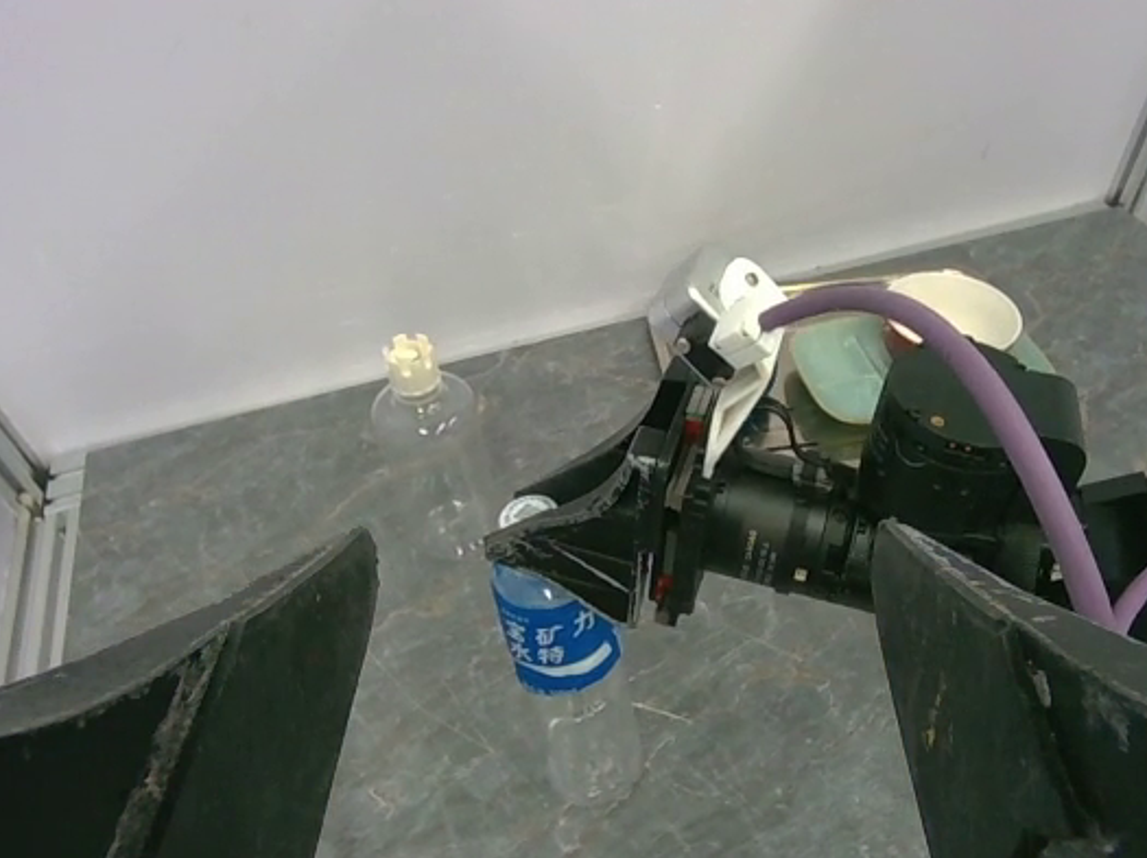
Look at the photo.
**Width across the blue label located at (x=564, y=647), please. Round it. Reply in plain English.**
The blue label located at (x=564, y=647) is approximately 6 centimeters in width.

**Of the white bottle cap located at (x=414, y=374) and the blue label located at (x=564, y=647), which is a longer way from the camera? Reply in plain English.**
For the white bottle cap located at (x=414, y=374) versus the blue label located at (x=564, y=647), the deeper object is the white bottle cap.

